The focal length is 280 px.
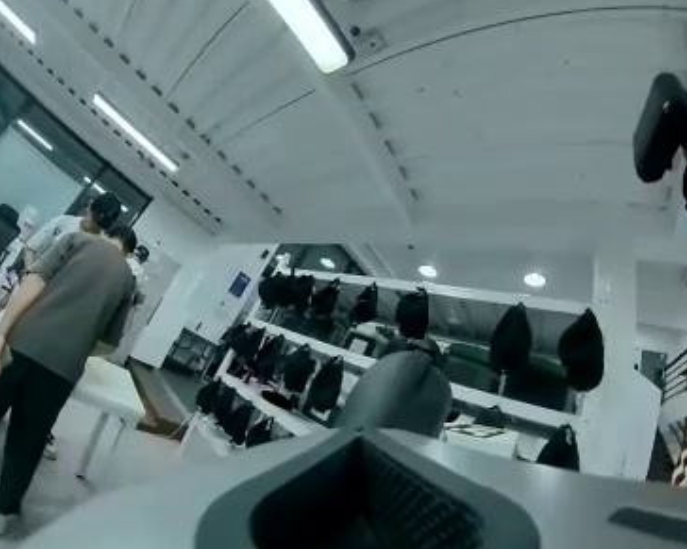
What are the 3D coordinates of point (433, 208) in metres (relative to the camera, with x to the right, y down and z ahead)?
(0.767, -0.575, 2.365)

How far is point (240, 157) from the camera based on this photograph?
2.88 meters

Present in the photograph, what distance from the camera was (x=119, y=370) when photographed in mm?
1394

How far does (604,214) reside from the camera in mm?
1481

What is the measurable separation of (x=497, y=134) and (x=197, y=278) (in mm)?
4459

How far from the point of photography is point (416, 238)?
2366mm

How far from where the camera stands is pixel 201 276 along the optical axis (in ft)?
14.48

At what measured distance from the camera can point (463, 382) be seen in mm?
1168

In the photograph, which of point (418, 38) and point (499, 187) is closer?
point (418, 38)

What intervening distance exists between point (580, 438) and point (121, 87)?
409.4cm

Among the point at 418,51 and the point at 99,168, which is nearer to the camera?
the point at 418,51

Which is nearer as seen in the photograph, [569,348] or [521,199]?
[569,348]

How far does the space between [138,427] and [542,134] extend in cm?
391.1

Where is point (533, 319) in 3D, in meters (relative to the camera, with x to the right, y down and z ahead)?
(0.812, 0.188, 1.074)

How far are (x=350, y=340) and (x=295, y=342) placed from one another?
329 millimetres

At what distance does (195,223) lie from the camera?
14.459ft

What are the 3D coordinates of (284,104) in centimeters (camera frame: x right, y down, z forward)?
(-46.2, -131.9, 202.5)

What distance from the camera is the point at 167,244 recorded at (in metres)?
4.09

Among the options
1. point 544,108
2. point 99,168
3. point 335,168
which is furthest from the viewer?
point 99,168

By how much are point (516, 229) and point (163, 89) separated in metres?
3.38

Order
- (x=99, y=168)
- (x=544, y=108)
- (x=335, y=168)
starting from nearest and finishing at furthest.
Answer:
(x=544, y=108), (x=335, y=168), (x=99, y=168)

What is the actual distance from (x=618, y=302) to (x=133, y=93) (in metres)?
4.18

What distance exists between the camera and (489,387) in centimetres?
108.5
